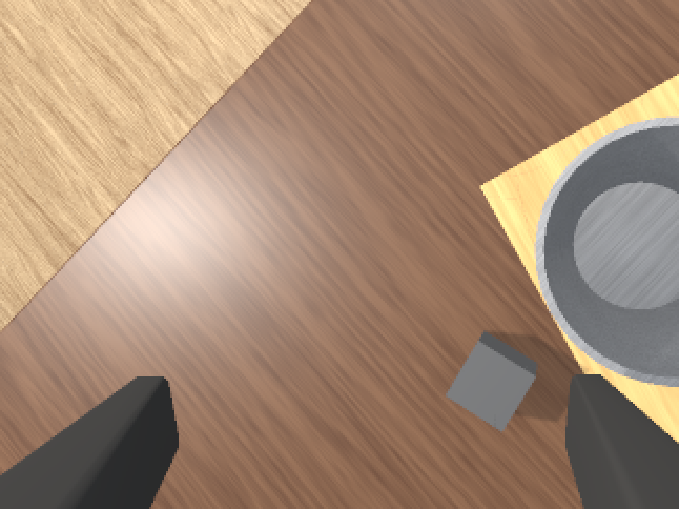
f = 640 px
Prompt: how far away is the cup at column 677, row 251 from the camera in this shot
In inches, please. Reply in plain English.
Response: The range from the camera to the cup at column 677, row 251 is 10.6 inches.

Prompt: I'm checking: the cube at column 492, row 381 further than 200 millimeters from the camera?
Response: yep

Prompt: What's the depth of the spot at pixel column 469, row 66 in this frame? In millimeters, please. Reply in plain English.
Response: The z-distance from the camera to the spot at pixel column 469, row 66 is 299 millimeters.

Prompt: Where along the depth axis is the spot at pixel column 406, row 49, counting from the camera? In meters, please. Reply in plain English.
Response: The spot at pixel column 406, row 49 sits 0.308 meters from the camera.

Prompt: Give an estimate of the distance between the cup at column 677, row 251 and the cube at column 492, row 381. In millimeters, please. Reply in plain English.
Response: Between the cup at column 677, row 251 and the cube at column 492, row 381, the distance is 101 millimeters.

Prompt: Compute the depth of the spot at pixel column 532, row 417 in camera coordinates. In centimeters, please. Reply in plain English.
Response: The distance between the lens and the spot at pixel column 532, row 417 is 29.6 centimeters.

